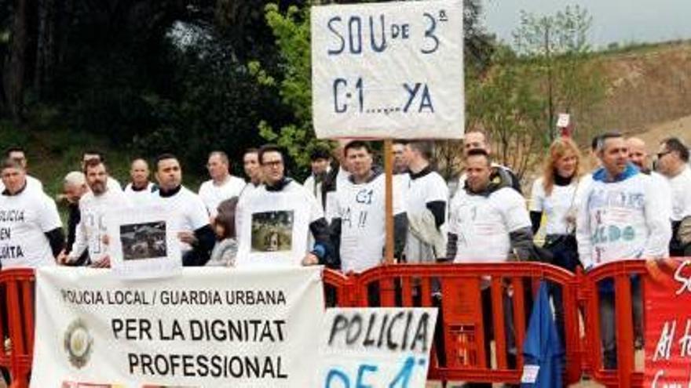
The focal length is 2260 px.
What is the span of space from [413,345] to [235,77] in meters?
57.1

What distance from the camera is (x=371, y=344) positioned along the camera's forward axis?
14.2 meters

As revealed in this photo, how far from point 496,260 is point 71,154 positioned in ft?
186

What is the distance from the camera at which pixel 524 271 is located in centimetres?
1354

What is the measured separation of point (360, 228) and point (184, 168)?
53.6 m

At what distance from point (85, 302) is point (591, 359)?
4.23 meters

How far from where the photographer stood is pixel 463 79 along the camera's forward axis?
14.8m

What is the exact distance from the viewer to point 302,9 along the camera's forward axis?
64.9 m

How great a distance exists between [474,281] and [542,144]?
6493 cm

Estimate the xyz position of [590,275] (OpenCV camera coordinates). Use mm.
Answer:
(1432, 477, 13192)

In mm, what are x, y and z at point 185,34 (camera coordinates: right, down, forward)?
(-5434, -5447, 76846)

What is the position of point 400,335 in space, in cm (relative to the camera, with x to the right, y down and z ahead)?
(34, 88, 1403)

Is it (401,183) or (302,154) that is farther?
(302,154)

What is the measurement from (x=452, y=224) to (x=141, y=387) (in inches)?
95.5

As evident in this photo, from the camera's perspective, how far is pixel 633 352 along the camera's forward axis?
13.2 metres

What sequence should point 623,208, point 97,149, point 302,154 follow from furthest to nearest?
point 97,149
point 302,154
point 623,208

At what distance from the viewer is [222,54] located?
73.2m

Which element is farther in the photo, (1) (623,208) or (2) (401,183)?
(2) (401,183)

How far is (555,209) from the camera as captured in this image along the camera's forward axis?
17.8m

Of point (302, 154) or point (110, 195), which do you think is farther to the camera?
point (302, 154)

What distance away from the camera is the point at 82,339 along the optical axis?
16089mm

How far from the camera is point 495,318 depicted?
13737 millimetres

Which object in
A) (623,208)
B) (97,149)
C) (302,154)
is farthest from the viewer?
(97,149)
